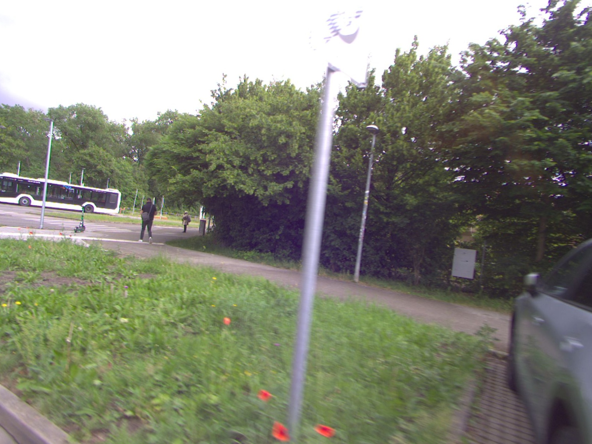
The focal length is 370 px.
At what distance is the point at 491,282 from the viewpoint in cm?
1038

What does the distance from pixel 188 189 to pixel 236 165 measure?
203cm

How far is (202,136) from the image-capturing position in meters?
14.0

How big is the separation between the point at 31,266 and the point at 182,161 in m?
9.85

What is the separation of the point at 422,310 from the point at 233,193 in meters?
6.80

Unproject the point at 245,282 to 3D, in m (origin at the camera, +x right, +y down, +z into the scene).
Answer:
(-0.93, 1.08, 6.69)

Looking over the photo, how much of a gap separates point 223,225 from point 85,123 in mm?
79534

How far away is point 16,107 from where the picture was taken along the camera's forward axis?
73.2 m

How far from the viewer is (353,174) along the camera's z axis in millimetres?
10498

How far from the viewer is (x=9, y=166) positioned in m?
71.4

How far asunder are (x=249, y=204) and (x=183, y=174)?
8.59ft

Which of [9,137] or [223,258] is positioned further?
[9,137]

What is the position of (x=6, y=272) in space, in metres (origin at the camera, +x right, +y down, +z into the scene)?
(-5.04, 0.86, 6.34)

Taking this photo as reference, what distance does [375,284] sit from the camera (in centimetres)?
963

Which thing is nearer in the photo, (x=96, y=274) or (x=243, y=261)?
(x=96, y=274)

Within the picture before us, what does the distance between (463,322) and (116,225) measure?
28.5 metres

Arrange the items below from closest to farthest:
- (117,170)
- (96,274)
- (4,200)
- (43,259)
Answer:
(96,274) → (43,259) → (4,200) → (117,170)

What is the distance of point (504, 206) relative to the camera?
35.1 feet

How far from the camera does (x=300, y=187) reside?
11145mm

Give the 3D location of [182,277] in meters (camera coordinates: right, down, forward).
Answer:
(-2.15, 1.01, 6.90)

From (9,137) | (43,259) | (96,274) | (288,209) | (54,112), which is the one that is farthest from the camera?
(54,112)

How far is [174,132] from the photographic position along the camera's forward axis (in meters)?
14.6

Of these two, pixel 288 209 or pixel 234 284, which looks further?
pixel 288 209
